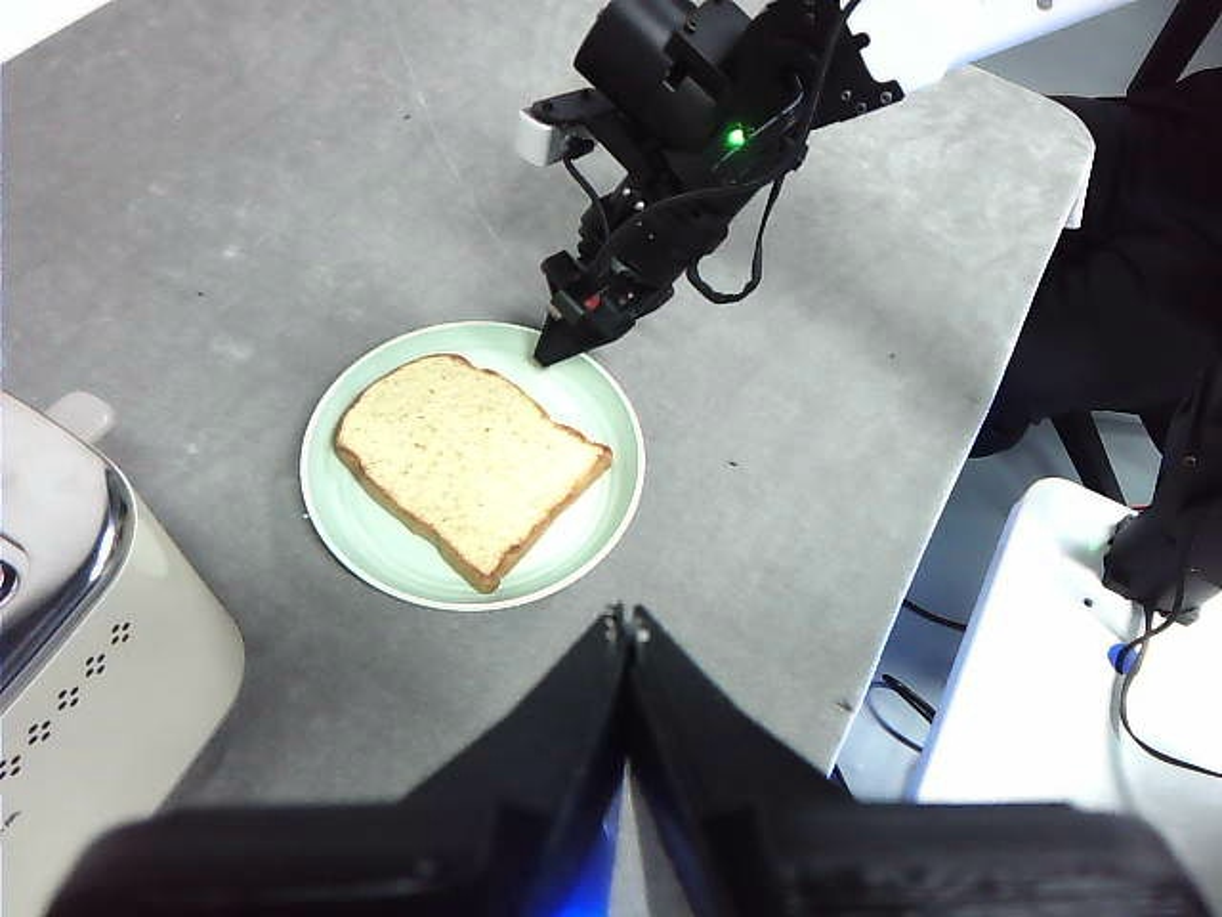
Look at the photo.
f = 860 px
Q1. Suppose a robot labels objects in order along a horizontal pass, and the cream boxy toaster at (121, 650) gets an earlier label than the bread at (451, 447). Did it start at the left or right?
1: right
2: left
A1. 2

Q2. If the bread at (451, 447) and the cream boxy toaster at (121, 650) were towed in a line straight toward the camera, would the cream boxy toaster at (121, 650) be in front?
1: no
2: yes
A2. 2

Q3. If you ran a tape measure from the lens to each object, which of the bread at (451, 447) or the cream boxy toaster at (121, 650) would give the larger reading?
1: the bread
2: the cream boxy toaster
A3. 1

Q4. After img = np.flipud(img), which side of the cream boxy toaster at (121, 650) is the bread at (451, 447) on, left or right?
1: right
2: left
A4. 1

